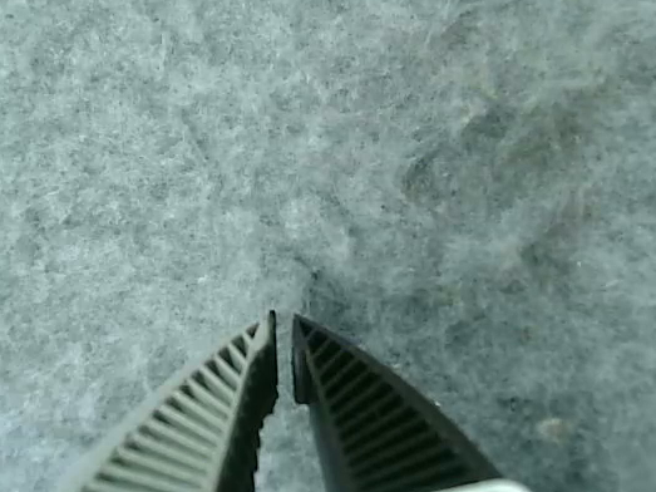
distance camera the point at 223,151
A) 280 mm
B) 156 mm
B

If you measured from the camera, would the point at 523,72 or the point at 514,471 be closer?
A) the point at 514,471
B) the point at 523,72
A

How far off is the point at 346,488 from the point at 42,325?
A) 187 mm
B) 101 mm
B

